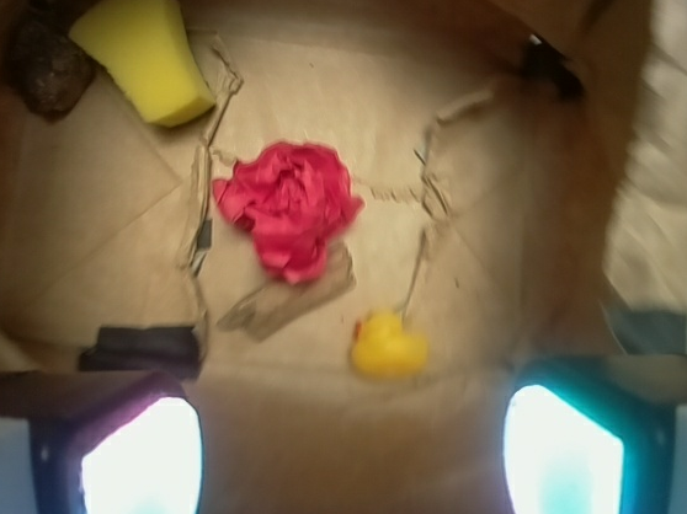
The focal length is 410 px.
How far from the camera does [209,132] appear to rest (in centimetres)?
18.5

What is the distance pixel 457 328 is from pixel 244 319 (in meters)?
0.10

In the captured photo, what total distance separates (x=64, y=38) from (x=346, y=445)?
8.72 inches

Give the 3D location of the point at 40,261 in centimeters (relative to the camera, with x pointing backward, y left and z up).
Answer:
(-17.3, 13.6, -0.2)

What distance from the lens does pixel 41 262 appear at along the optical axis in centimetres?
17.3

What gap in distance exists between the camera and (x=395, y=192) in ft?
0.66

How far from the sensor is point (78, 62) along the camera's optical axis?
16.6 cm

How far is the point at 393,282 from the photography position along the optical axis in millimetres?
198

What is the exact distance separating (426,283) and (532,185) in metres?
0.07

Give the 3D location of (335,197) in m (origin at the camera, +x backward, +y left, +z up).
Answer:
(-0.161, 0.003, 0.024)

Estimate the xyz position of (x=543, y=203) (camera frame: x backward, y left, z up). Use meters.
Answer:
(-0.198, -0.099, 0.026)

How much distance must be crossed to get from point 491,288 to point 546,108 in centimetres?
9.1

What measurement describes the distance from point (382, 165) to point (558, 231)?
0.301 ft

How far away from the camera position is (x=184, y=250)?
18.3 cm

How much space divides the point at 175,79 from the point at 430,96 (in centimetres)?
12.1

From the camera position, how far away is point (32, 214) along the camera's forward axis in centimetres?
17.3

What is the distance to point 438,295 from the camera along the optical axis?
199 millimetres

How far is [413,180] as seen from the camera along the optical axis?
20.1 centimetres
